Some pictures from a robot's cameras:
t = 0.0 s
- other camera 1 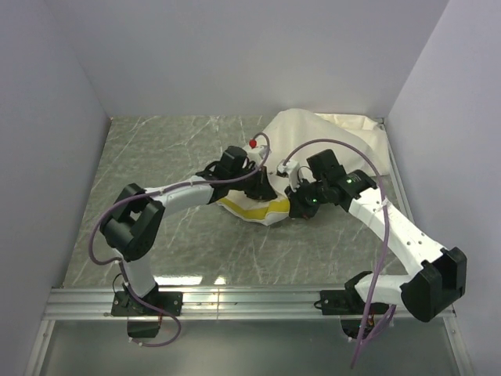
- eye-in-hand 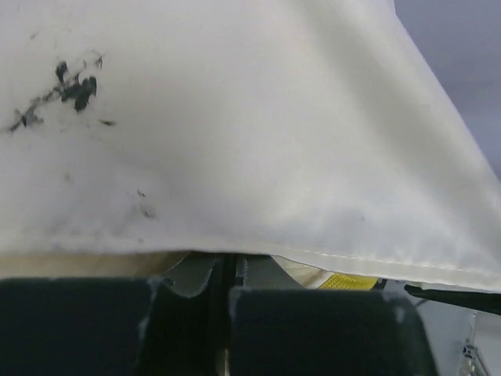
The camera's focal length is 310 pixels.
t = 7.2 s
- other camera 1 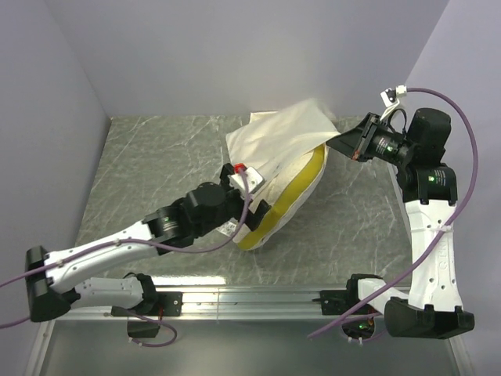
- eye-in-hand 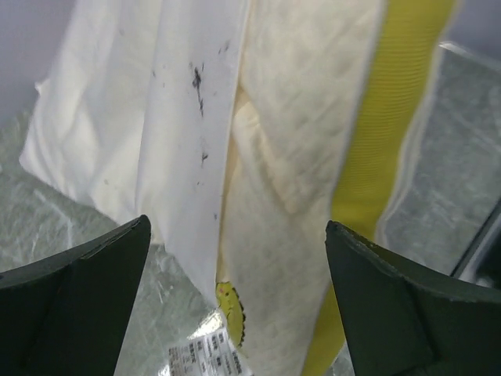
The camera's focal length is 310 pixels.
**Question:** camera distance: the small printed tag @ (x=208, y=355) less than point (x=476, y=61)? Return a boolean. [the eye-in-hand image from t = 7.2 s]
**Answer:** true

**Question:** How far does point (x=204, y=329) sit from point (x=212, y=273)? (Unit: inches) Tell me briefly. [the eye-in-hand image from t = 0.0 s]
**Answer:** 1 in

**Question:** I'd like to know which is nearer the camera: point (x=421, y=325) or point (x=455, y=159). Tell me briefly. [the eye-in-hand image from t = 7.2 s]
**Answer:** That would be point (x=421, y=325).

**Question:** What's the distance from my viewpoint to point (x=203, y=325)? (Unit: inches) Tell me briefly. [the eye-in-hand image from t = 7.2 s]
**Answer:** The camera is 15 in from point (x=203, y=325).

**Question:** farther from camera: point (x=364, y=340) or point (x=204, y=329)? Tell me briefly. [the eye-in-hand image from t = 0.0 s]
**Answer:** That would be point (x=204, y=329).

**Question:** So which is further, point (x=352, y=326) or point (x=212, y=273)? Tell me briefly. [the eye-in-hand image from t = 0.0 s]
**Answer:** Point (x=212, y=273) is the farther one.

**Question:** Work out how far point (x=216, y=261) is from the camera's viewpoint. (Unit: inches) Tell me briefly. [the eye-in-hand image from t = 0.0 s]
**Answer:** Close to 4 in.

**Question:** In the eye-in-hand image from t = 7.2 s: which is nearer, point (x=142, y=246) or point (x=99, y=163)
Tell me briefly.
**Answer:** I'd say point (x=142, y=246).

